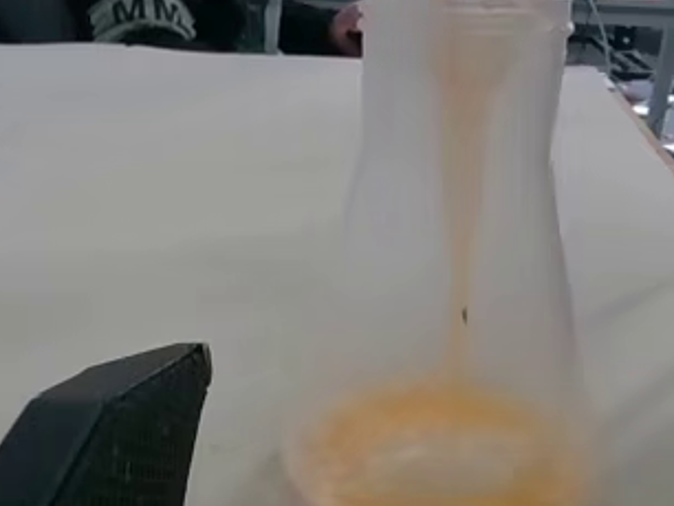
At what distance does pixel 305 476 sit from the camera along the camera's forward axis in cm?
23.9

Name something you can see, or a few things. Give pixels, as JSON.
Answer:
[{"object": "bottle", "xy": [448, 267]}]

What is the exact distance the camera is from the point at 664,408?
282 millimetres

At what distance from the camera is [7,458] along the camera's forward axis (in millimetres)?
69

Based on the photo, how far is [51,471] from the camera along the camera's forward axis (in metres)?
0.07

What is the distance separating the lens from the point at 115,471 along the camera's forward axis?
75mm

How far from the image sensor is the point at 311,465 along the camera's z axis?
24.1cm

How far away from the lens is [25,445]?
7.1cm
